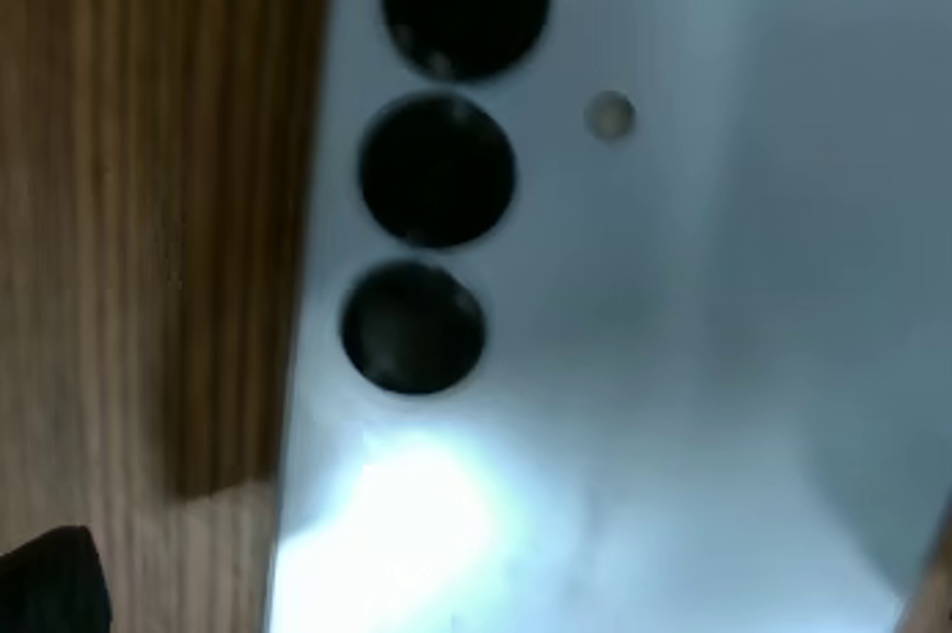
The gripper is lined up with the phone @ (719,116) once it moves 19 mm right and 46 mm up.
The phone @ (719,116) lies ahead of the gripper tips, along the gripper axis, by 15 mm.
